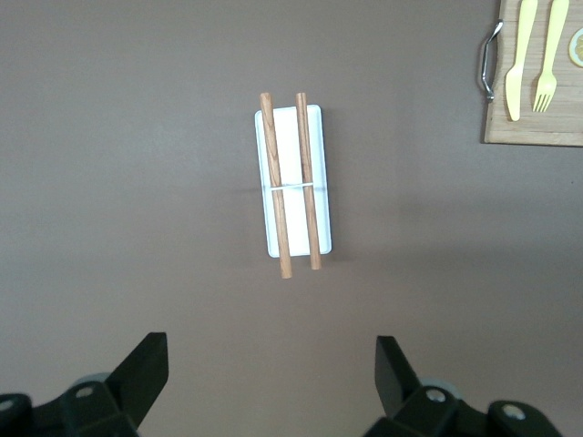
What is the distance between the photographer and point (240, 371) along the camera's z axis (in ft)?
2.10

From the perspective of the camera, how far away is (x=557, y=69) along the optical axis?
521 mm

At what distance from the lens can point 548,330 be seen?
595 mm

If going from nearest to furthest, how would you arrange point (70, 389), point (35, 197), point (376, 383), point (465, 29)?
1. point (70, 389)
2. point (376, 383)
3. point (465, 29)
4. point (35, 197)

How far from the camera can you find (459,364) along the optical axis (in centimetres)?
61.3

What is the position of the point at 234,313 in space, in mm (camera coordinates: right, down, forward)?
(-106, 162, 624)

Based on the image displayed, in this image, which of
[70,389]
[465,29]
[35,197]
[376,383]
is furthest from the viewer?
[35,197]

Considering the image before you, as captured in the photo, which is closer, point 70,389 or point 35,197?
point 70,389

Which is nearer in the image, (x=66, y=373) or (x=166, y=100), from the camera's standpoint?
(x=166, y=100)

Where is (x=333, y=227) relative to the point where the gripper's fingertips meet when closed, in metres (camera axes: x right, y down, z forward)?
(0.076, -0.054, 0.428)

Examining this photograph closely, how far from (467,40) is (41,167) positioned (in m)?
0.73

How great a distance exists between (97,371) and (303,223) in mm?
482

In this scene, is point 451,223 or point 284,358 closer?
point 451,223

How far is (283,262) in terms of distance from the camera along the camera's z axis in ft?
1.54

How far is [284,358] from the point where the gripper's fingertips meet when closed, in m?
0.50

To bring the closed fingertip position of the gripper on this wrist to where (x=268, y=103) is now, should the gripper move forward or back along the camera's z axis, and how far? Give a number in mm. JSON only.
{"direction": "forward", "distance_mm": 276}

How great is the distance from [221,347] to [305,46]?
0.53m

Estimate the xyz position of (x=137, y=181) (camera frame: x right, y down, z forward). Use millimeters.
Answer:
(-268, -70, 600)

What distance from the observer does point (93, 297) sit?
2.084 feet

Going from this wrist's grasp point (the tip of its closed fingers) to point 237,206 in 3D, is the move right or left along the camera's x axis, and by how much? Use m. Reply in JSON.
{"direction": "left", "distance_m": 0.086}

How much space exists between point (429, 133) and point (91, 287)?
641mm

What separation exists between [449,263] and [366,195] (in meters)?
0.18

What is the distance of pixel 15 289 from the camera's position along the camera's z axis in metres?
0.64

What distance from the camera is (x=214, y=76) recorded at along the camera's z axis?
0.57 metres

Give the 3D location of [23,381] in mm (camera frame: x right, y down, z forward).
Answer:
(-516, 304, 668)

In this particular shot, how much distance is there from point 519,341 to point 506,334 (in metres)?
0.03

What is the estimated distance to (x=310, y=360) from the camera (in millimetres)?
629
